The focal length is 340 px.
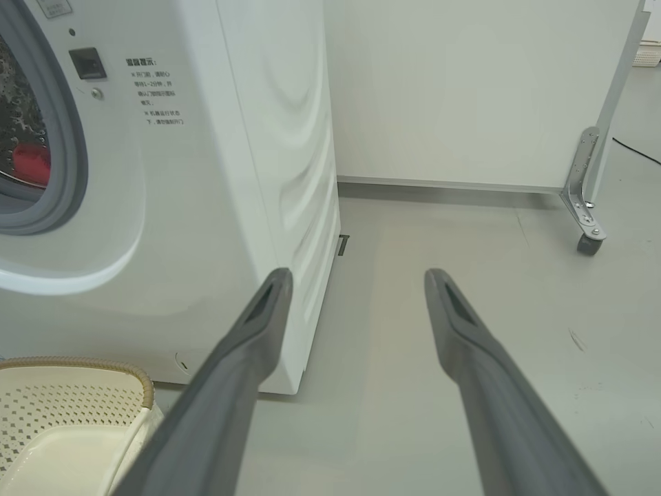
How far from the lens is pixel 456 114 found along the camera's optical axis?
72.6 centimetres

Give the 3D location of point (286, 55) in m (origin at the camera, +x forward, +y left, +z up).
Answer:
(0.372, 0.050, 0.214)

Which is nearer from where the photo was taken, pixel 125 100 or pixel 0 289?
pixel 125 100

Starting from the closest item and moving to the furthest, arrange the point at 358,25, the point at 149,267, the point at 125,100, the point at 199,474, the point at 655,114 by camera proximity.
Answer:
the point at 199,474
the point at 125,100
the point at 149,267
the point at 358,25
the point at 655,114

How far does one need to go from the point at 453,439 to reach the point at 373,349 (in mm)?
173

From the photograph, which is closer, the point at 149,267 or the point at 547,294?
the point at 149,267

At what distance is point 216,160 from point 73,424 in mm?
473

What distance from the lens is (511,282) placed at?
65.5 cm

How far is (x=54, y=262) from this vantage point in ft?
1.274

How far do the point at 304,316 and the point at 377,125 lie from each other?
1.619 feet

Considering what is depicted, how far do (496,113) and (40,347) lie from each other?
36.40 inches

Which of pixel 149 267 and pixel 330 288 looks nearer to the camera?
pixel 149 267

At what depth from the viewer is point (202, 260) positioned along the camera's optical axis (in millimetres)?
325

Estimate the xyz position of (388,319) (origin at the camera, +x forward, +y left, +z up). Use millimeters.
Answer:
(604, -104, -129)

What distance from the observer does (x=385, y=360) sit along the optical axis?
53.7 centimetres

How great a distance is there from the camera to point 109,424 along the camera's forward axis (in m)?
0.468

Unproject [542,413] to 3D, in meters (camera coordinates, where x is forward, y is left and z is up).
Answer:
(0.059, -0.039, -0.030)

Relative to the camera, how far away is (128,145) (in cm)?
27.4

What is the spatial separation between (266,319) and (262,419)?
0.461m

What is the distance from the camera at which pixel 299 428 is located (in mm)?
462

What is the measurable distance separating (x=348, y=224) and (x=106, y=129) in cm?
62.0

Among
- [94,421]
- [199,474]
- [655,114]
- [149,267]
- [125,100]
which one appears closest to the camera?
[199,474]

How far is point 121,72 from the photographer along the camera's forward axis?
22.3 cm
